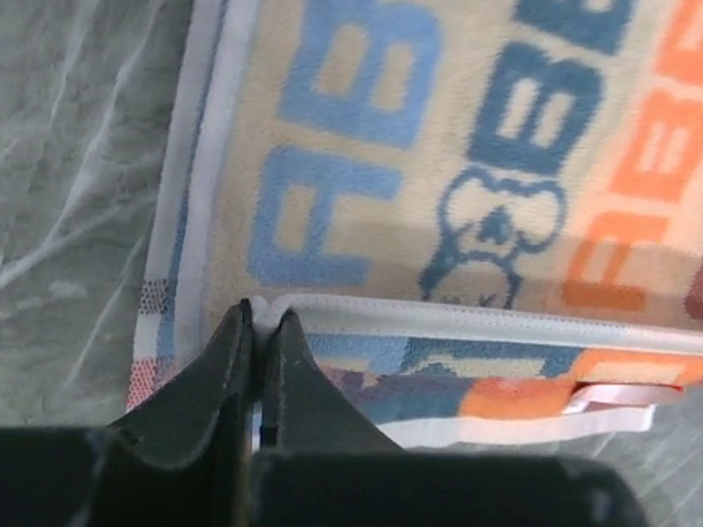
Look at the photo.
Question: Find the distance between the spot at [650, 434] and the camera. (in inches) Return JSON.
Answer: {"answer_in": 13.5}

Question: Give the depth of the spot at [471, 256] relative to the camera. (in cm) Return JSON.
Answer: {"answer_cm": 20.2}

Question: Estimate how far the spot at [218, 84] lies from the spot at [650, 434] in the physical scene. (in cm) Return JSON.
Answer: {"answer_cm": 30.0}

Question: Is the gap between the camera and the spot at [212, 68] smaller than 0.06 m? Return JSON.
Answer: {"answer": false}

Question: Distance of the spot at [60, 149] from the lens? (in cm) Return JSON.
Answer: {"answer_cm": 13.8}

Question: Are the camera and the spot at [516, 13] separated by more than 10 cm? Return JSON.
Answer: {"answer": true}

